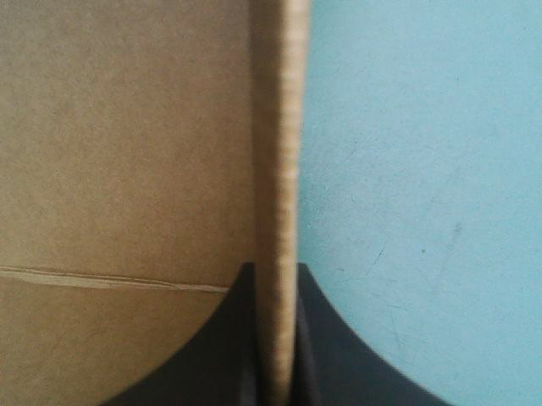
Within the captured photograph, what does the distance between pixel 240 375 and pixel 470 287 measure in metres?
0.356

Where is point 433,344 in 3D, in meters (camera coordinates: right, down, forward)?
(0.139, 0.138, 0.360)

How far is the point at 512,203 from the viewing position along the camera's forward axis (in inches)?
15.08

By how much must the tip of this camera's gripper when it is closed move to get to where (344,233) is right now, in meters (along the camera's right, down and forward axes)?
(0.067, 0.014, 0.264)

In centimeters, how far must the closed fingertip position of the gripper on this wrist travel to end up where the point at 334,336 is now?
4.2

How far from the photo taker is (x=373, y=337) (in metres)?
0.364

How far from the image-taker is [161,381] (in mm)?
66

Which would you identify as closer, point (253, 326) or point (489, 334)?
point (253, 326)

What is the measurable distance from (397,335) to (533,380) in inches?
4.50

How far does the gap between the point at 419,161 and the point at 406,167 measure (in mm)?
14

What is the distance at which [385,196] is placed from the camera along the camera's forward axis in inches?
15.43

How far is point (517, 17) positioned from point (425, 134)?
157 mm

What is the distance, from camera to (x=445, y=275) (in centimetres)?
37.3

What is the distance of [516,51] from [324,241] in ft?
0.879

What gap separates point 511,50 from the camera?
0.417 meters

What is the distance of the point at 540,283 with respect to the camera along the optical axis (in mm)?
366

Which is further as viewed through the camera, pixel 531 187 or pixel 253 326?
pixel 531 187

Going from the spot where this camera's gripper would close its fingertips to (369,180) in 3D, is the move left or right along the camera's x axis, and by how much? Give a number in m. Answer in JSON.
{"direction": "right", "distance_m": 0.093}

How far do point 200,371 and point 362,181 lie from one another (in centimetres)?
34.4

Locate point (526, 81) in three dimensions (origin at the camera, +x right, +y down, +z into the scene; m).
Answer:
(0.248, -0.099, 0.408)

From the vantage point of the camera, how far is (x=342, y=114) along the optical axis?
1.350ft

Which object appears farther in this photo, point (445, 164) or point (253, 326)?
point (445, 164)

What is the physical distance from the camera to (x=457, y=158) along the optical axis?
0.396 meters

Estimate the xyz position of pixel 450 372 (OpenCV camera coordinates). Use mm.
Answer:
(151, 159, 354)

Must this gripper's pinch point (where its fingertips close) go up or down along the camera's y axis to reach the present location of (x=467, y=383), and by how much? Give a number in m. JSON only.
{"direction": "down", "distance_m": 0.135}
